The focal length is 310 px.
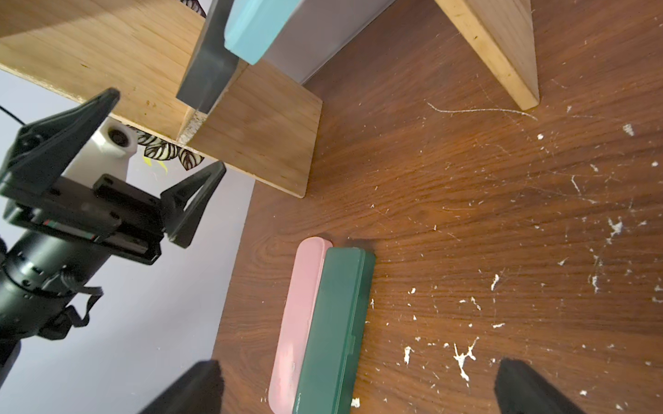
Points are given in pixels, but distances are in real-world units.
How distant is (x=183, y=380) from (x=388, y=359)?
0.270 m

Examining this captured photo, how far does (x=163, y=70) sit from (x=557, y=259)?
515mm

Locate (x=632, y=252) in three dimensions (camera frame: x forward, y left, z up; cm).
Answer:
(18.6, -19.2, -2.7)

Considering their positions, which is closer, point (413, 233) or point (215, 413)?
point (215, 413)

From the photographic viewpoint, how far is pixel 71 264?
27.0 centimetres

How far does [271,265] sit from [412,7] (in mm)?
478

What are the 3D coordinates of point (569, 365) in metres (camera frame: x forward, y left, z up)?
(0.194, -0.156, -0.097)

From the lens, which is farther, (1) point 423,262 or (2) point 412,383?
(1) point 423,262

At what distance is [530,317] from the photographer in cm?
22.1

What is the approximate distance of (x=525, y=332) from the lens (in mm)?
221

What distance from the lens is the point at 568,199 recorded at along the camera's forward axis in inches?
8.83

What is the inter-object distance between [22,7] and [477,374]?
1.930ft

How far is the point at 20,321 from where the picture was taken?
27.4cm

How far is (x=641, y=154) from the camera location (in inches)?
7.77

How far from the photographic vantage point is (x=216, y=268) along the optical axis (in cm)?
75.8

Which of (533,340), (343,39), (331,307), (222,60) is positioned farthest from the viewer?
(343,39)

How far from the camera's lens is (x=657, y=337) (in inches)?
6.55

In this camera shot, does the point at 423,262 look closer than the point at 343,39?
Yes

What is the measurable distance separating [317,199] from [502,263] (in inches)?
13.04

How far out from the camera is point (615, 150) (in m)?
0.209

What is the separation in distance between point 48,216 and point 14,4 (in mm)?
295

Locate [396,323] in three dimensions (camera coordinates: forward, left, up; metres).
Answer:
(0.316, -0.069, -0.112)

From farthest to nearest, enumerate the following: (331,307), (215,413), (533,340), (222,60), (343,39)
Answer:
(343,39) → (331,307) → (222,60) → (533,340) → (215,413)
